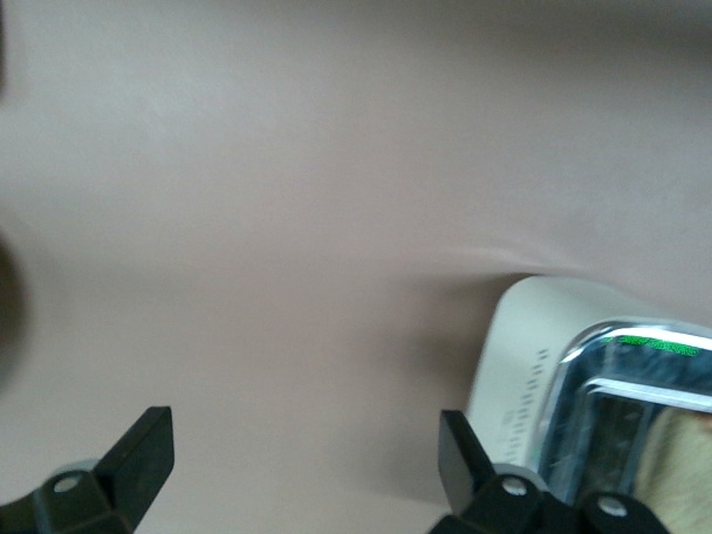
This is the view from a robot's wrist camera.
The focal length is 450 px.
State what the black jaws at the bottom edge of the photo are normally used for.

Gripping and holding objects

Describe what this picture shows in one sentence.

Two black gripper fingers reach in from the bottom edge over a plain, pale surface, with a white device with a glossy dark panel and a green display partly visible at the lower right.

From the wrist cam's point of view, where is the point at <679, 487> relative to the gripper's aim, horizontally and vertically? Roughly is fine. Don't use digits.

right two hundred sixty-eight millimetres, then down one hundred thirty-five millimetres

